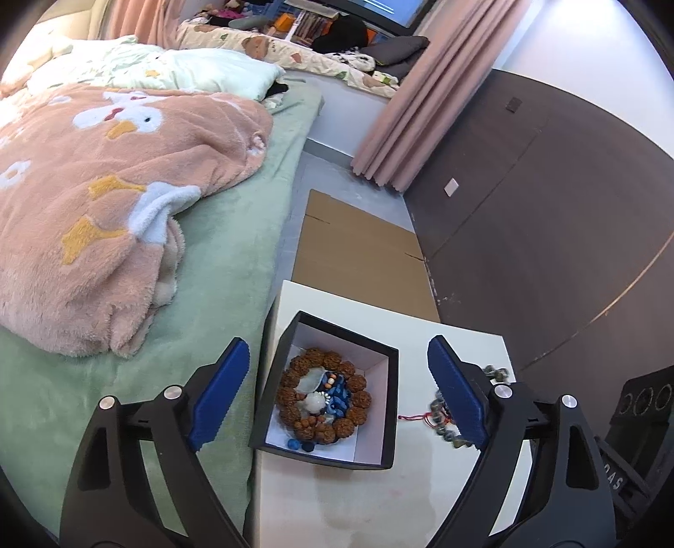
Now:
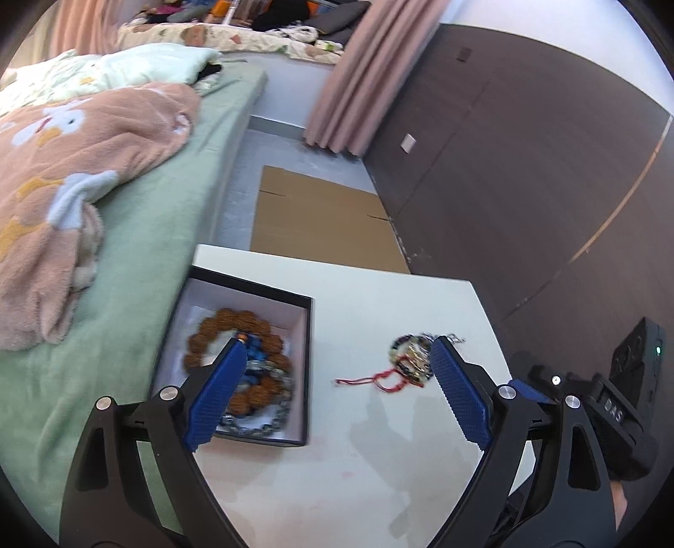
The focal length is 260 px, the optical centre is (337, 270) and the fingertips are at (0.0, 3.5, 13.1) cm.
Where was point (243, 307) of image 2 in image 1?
[331, 348]
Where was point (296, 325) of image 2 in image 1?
[376, 368]
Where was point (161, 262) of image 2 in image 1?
[245, 291]
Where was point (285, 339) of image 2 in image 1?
[366, 379]
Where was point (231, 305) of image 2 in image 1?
[320, 346]
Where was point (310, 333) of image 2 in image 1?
[394, 378]
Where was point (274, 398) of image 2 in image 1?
[356, 429]
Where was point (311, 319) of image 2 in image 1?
[396, 367]
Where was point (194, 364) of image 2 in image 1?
[287, 397]
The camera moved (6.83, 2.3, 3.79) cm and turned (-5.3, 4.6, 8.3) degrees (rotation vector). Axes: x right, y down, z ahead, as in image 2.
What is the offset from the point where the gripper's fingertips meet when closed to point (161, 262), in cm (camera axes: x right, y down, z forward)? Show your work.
In image 1: (245, 291)
Lens distortion: too large to triangulate
Estimated depth ~ 23.4 cm
Right of the camera ~ -19.0 cm
Down from the camera ~ -0.8 cm
From the fingertips = (right, down, depth) - fingertips = (-19.0, -0.8, 23.4) - (0.0, 3.5, 13.1) = (-19.0, -4.3, 10.3) cm
Between the fingers? no
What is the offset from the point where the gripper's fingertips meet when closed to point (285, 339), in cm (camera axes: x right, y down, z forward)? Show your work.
In image 1: (366, 379)
Lens distortion: small
Corrected for the turn = (366, 379) rotated by (5.3, -4.6, -8.3) degrees = (358, 347)
Disparity in x = 358 - 285 = 73 px
Pixels from centre = 358 - 337 = 21 px
Depth = (focal length * move right - pixels from centre * move ahead) / disparity = (260 * 6.83 - 21 * 3.79) / 73 = (1775.8 - 79.59) / 73 = 1696.21 / 73 = 23.2 cm
Right of the camera ~ -4.8 cm
Down from the camera ~ 6.4 cm
From the fingertips = (right, down, depth) - fingertips = (-4.8, 6.4, 23.2) - (0.0, 3.5, 13.1) = (-4.8, 2.9, 10.1) cm
Between the fingers? no
